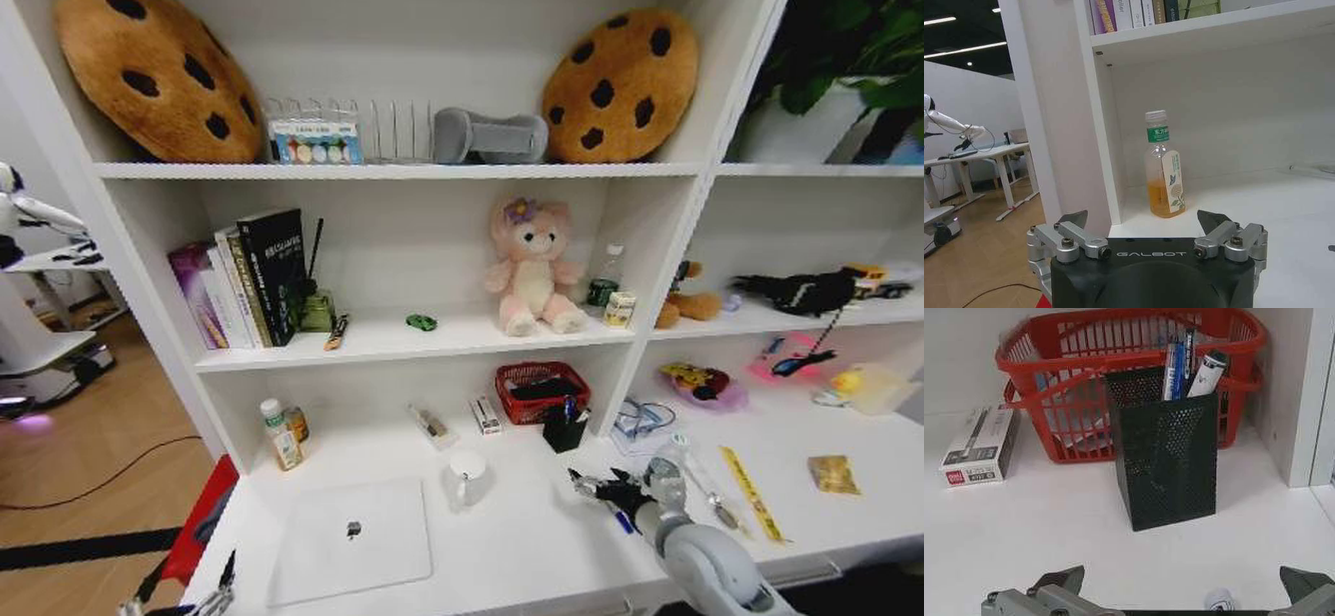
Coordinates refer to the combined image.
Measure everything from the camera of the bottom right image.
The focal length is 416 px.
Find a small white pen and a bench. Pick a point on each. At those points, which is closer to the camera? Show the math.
Small white pen: at (1220, 599), depth ≈ 26.6 cm
Bench: at (956, 572), depth ≈ 31.3 cm
Compare the depths: 26.6 < 31.3
Closer to the camera: small white pen
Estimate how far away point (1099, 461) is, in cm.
42.6
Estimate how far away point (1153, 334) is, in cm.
50.7
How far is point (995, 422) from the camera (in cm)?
47.2
